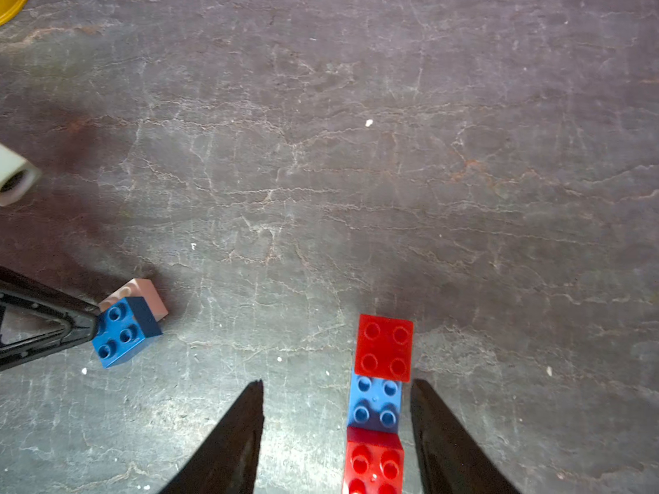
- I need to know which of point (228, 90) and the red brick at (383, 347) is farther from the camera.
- point (228, 90)
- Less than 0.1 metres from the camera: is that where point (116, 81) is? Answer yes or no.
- no
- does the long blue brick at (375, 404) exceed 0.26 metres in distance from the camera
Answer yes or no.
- no
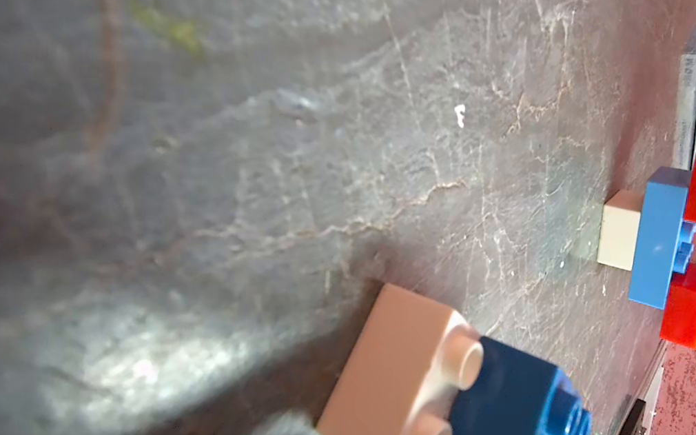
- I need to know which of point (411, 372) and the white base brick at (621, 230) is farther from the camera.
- the white base brick at (621, 230)
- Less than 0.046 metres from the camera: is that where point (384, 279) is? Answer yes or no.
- no
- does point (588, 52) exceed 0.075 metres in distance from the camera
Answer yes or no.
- yes
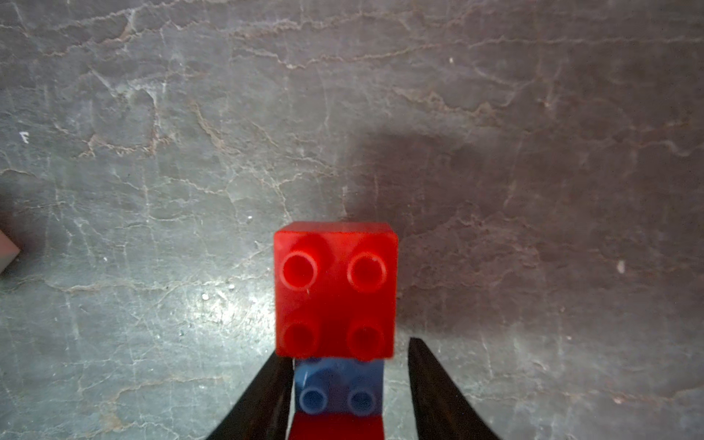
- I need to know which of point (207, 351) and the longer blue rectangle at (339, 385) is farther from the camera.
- point (207, 351)
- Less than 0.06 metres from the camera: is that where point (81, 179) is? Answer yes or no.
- no
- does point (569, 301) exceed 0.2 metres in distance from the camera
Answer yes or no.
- no
